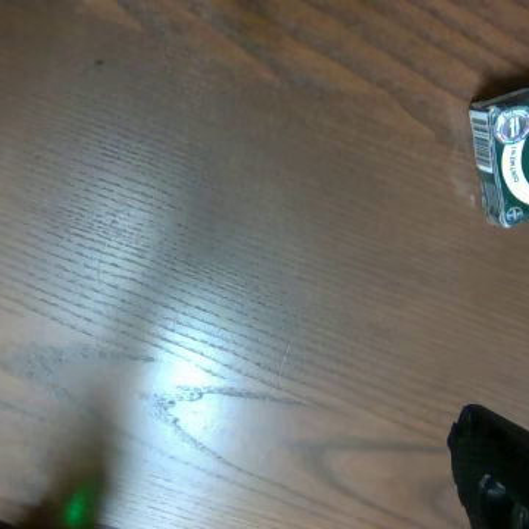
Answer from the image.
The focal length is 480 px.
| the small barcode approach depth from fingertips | 6.8 in |
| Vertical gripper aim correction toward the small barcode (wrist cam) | up |
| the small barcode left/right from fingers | right 5.2 in |
